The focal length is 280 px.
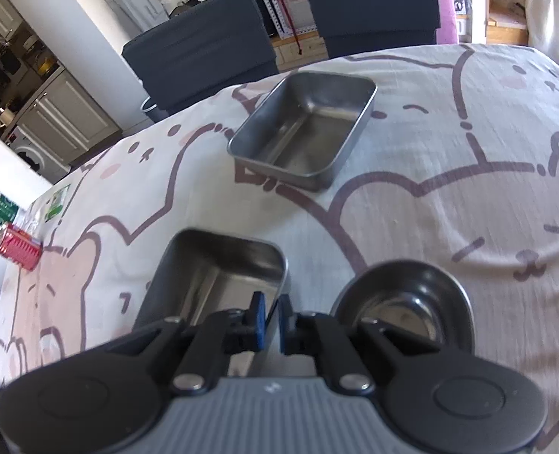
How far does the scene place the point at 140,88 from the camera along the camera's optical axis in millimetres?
1734

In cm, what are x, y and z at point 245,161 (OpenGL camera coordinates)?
(-3.0, 5.7, -23.8)

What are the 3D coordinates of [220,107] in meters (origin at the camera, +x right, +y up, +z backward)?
(-0.084, 0.173, -0.371)

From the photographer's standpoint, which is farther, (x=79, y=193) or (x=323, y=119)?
(x=79, y=193)

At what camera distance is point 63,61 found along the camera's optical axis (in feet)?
4.34

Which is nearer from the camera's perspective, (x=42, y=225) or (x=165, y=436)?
(x=165, y=436)

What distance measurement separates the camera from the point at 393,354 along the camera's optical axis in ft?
0.21

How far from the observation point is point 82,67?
143.2cm

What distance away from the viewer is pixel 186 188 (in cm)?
31.1

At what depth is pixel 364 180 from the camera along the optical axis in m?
0.24

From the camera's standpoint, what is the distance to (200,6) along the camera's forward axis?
535mm

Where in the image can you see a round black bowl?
[404,301]

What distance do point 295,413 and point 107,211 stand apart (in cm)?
40.0

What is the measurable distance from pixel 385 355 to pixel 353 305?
0.10m

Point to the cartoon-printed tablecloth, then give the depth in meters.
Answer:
[441, 207], 0.204 meters

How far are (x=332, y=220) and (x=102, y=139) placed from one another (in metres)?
2.65

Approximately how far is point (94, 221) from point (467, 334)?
452mm

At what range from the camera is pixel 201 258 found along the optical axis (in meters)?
0.21

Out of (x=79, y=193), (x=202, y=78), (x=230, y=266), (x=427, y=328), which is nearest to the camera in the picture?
(x=427, y=328)
